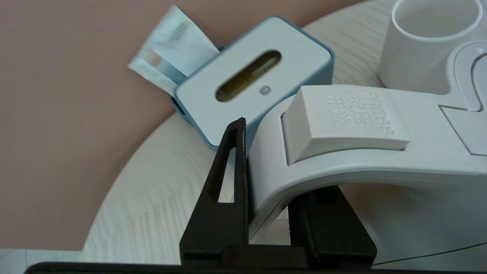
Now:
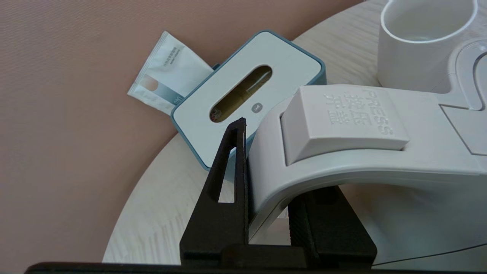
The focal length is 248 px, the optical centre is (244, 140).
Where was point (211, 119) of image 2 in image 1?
[216, 98]
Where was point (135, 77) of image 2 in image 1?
[137, 50]
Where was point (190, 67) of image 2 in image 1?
[195, 46]
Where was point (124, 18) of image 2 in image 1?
out of view
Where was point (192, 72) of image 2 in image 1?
[197, 51]
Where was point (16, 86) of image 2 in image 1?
[9, 43]
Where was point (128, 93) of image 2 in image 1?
[129, 65]
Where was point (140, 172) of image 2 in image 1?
[130, 150]
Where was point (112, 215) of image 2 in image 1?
[97, 194]
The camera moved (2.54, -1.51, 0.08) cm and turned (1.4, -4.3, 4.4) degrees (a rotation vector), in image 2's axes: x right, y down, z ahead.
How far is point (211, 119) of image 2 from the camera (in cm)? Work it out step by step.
Same point in image 1: (216, 98)
Lens distortion: small
Corrected for the turn = (216, 98) rotated by (-1.4, 4.3, -4.4) degrees = (232, 106)
Disparity in x = 232 - 211 = 21 px
Pixels from centre = 232 - 244 = -12 px
Depth = (focal length * move right - pixels from centre * move ahead) / disparity = (248 * 2.54 - (-12) * 0.08) / 21 = (629.92 - (-0.96)) / 21 = 630.88 / 21 = 30.0 cm
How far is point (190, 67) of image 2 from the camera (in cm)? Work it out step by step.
Same point in image 1: (195, 46)
Lens distortion: small
Corrected for the turn = (195, 46) rotated by (-1.4, 4.3, -4.4) degrees = (208, 57)
Disparity in x = 208 - 190 = 18 px
Pixels from centre = 208 - 244 = -36 px
Depth = (focal length * move right - pixels from centre * move ahead) / disparity = (248 * 2.54 - (-36) * 0.08) / 18 = (629.92 - (-2.88)) / 18 = 632.8 / 18 = 35.2 cm
